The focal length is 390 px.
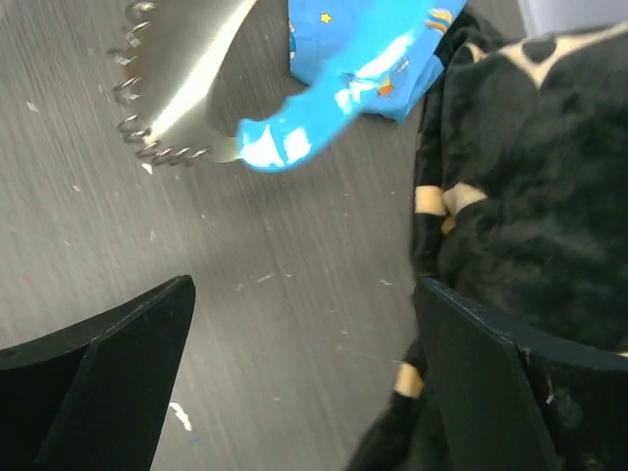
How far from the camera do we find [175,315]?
0.131 m

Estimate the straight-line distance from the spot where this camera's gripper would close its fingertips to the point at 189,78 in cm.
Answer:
11.3

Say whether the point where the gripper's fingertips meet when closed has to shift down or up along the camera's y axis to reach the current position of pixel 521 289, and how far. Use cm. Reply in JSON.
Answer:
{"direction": "down", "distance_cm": 2.2}

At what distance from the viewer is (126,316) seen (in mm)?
102

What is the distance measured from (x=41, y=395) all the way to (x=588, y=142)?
14.62 inches

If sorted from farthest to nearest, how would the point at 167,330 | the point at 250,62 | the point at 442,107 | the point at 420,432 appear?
the point at 442,107, the point at 250,62, the point at 420,432, the point at 167,330

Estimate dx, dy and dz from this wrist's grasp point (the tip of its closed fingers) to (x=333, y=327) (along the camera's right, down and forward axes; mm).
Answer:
(28, 75, 262)

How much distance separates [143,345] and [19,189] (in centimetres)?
31.2

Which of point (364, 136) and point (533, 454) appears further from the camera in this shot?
point (364, 136)

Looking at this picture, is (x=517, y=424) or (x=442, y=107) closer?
(x=517, y=424)

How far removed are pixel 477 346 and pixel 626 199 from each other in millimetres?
265

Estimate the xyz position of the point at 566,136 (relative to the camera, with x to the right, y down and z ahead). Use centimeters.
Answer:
(21.2, -8.5, 31.3)

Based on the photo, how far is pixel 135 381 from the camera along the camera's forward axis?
10.1cm

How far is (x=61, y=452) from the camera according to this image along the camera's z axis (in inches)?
2.90

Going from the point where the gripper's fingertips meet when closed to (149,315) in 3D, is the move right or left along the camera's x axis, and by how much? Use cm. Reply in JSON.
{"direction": "left", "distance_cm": 4.3}

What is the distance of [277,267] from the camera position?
39.5 centimetres

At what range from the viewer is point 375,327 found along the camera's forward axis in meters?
0.426

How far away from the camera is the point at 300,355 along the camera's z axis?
1.310 ft

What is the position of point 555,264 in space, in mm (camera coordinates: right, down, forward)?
(187, 19, 289)

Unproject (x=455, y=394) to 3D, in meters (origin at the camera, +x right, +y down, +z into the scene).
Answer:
(0.043, 0.045, 0.111)

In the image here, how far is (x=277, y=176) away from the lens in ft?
1.311

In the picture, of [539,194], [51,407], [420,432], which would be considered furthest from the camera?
[420,432]

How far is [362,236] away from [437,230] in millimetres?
81

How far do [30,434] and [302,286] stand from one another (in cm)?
34.1

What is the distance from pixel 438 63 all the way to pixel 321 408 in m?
0.399

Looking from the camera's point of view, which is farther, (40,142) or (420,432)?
(420,432)

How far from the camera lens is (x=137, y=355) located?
102mm
